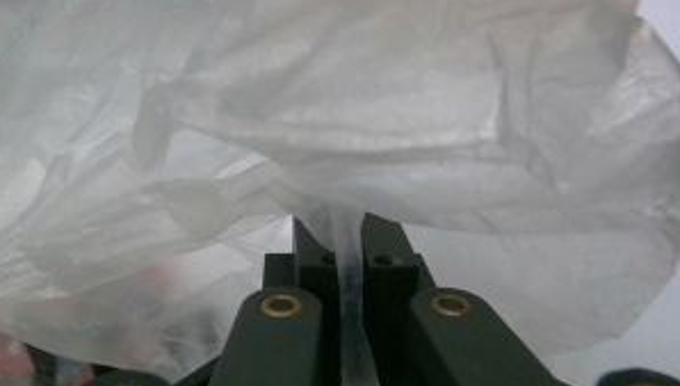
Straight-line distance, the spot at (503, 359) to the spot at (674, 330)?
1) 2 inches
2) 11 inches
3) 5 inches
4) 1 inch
3) 5 inches
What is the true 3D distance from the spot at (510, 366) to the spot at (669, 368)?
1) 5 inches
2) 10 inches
1) 5 inches
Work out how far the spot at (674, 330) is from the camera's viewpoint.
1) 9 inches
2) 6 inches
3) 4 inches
2) 6 inches
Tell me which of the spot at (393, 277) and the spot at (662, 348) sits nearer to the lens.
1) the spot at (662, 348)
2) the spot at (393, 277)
2) the spot at (393, 277)
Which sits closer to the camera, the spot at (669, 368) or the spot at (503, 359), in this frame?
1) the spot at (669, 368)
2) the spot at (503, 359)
2) the spot at (503, 359)
